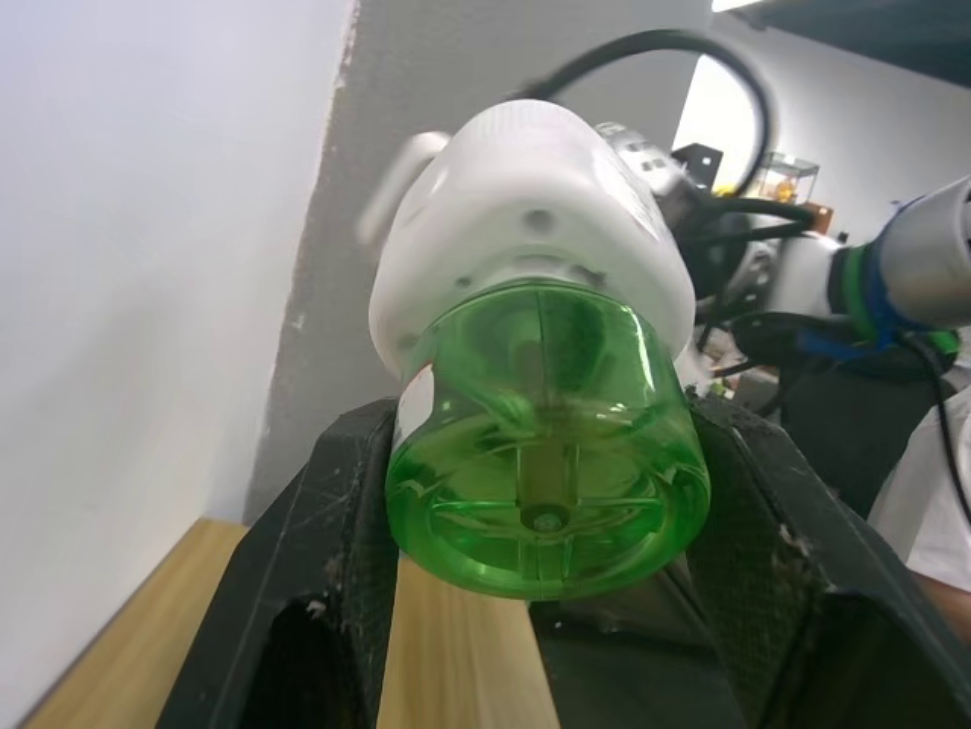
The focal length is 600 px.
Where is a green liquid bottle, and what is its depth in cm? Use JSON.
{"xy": [548, 474], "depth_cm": 7.2}
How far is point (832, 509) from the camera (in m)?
0.065
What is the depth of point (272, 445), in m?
0.657
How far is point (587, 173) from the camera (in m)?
0.096
